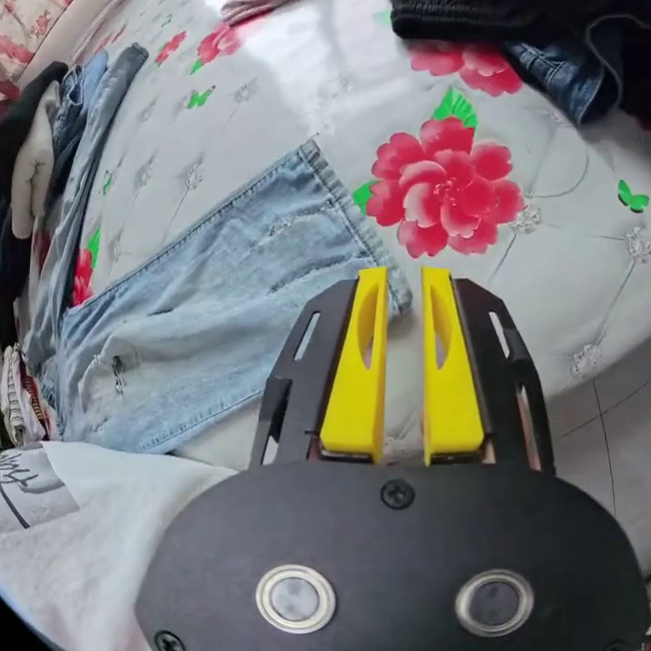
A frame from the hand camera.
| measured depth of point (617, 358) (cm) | 16.5 |
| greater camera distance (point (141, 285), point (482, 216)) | point (141, 285) |
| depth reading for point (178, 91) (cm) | 33.0 |
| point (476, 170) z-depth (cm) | 19.4 |
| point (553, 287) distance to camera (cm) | 18.0 |
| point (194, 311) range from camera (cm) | 30.8 |
